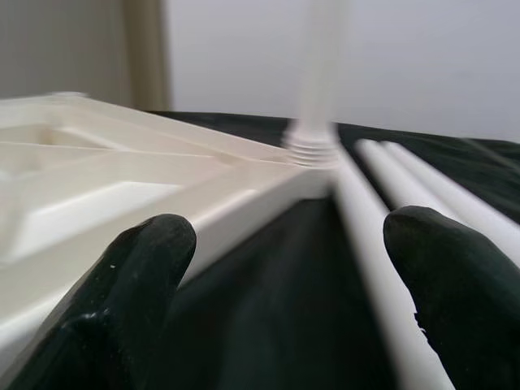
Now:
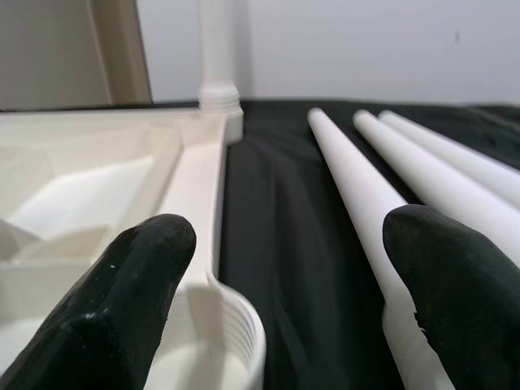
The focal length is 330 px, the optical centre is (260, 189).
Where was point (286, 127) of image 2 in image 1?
hidden
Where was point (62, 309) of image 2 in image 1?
on the gripper
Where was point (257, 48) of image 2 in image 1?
[273, 78]
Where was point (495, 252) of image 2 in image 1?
on the gripper
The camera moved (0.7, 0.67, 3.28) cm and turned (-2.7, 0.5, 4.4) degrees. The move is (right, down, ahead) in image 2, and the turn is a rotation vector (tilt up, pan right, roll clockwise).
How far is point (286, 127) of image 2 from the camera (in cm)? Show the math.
Match in image 1: hidden, so can't triangulate
Estimated depth ≈ 47.4 cm
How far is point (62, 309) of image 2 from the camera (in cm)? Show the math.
Match in image 1: it moves with the camera, so can't triangulate
Estimated depth ≈ 6.0 cm
